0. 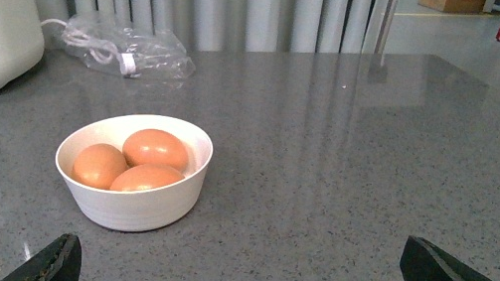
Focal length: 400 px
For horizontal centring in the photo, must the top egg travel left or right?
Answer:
right
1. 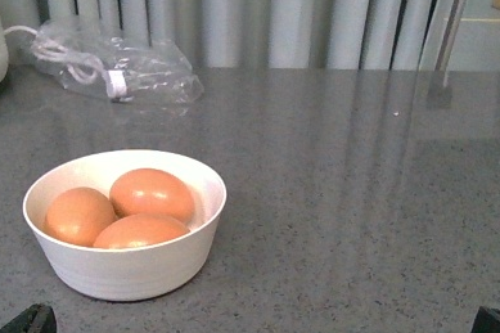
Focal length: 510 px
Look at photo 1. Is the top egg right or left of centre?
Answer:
left
